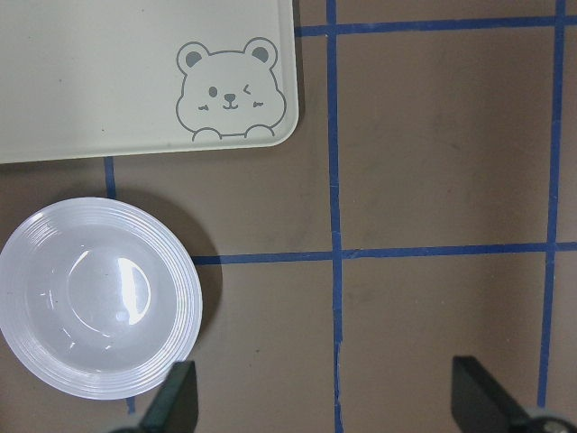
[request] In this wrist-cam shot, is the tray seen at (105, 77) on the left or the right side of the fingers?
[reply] Looks like left.
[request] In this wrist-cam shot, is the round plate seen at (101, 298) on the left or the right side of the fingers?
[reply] Looks like left.
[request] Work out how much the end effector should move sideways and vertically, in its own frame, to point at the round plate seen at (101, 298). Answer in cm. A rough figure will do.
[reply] It's 23 centimeters to the left and 7 centimeters down.
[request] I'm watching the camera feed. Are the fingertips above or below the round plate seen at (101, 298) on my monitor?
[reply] In the picture, the fingertips are below the round plate seen at (101, 298).
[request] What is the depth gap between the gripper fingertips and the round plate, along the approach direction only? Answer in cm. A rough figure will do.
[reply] Estimated 31 centimeters.
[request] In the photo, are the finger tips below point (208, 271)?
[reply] Yes.
